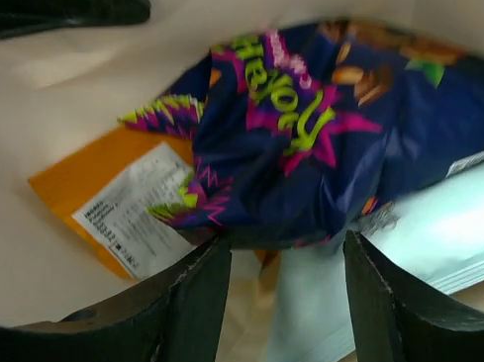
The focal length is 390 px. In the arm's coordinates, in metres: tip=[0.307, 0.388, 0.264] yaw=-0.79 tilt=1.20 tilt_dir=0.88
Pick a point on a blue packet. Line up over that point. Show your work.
Blue packet: pixel (315, 123)
Where the gripper would land: (306, 252)
Error right in the image: about 0.006 m
Error up in the image: about 0.063 m
Image right, in the arm's axes = (cos(yaw), sin(yaw)) = (cos(-0.79), sin(-0.79)) = (0.704, -0.710)
Image up, in the arm's axes = (-sin(yaw), cos(yaw)) = (0.710, 0.704)
Move = error right * image right + error up * image up = 0.006 * (0.704, -0.710) + 0.063 * (0.710, 0.704) = (0.049, 0.040) m
Goal = tip + move = (0.307, 0.388) + (0.049, 0.040) = (0.356, 0.428) m
Distance to move = sqrt(0.049^2 + 0.040^2) = 0.063 m
Lined up to begin with (within 0.02 m)? 0.063 >= 0.02, so no
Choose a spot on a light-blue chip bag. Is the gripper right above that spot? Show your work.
Light-blue chip bag: pixel (455, 233)
Where the gripper would land: (306, 252)
Error right in the image: about 0.070 m
Error up in the image: about 0.011 m
Image right, in the arm's axes = (cos(yaw), sin(yaw)) = (cos(-0.79), sin(-0.79)) = (0.704, -0.710)
Image up, in the arm's axes = (-sin(yaw), cos(yaw)) = (0.710, 0.704)
Move = error right * image right + error up * image up = 0.070 * (0.704, -0.710) + 0.011 * (0.710, 0.704) = (0.057, -0.042) m
Goal = tip + move = (0.307, 0.388) + (0.057, -0.042) = (0.364, 0.346) m
Distance to move = sqrt(0.057^2 + (-0.042)^2) = 0.071 m
Lined up (within 0.02 m)? 0.071 >= 0.02, so no
